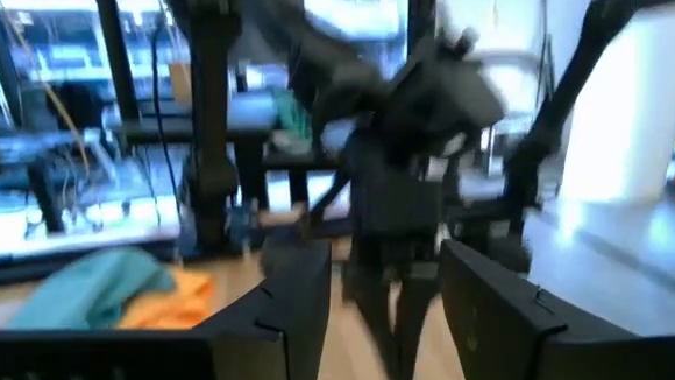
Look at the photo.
### What's the 3D distance pixel x=335, y=111 to pixel x=612, y=230?
3.04 meters

### Give an estimate of the distance between pixel x=541, y=260 and pixel x=70, y=115.
3.22 meters

### How far from pixel x=439, y=140 is pixel x=116, y=204?
3.10 meters

### Would you say pixel x=541, y=260 or pixel x=116, y=204 is farther from the camera?
pixel x=116, y=204

### Estimate depth: pixel x=612, y=230.
2.60 meters

